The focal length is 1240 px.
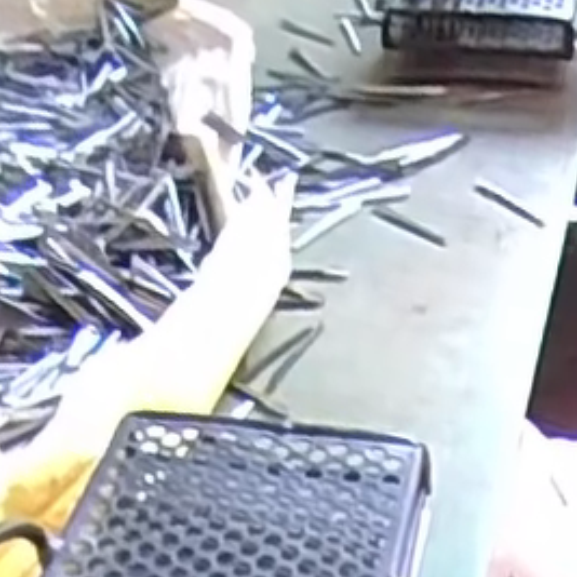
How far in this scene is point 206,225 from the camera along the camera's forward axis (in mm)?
812

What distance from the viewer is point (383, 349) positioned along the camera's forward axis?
0.74 metres

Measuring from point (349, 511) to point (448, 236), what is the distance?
0.35 metres

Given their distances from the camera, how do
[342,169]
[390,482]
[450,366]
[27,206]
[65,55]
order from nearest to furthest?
[390,482], [450,366], [27,206], [342,169], [65,55]

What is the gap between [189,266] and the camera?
2.569 ft

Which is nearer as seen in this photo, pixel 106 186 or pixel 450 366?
pixel 450 366

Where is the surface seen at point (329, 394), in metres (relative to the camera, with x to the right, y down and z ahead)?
(0.023, 0.061, 0.707)

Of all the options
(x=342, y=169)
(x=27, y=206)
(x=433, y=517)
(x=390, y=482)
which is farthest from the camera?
(x=342, y=169)

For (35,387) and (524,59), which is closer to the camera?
(35,387)

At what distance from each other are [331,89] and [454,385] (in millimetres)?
396

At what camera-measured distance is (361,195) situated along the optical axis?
0.90 metres

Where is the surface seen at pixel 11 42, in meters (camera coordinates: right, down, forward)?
(-0.242, -0.216, 1.108)

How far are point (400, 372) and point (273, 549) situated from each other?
21.9 cm

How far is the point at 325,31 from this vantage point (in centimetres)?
117.1

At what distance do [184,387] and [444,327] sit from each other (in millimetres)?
170

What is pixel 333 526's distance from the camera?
533 mm

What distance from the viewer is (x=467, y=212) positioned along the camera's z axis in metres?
0.87

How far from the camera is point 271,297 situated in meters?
0.77

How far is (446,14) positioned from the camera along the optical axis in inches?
39.60

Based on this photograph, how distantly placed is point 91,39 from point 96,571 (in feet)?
2.27

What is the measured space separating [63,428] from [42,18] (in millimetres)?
603

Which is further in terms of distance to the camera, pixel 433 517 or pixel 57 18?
pixel 57 18

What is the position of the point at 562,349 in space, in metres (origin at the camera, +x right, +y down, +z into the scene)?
(0.217, 0.048, 0.974)
